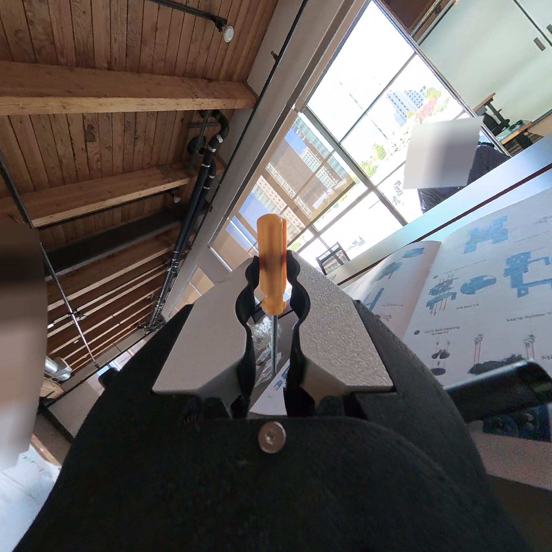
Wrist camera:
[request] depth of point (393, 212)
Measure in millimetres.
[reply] 3276 millimetres
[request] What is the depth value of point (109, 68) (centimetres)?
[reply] 198.5 centimetres
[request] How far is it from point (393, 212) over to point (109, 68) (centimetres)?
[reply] 345.9 centimetres
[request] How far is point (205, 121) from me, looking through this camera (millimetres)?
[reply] 2989 millimetres
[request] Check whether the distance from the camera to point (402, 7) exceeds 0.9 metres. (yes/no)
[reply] yes
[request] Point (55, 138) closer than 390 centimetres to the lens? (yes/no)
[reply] yes
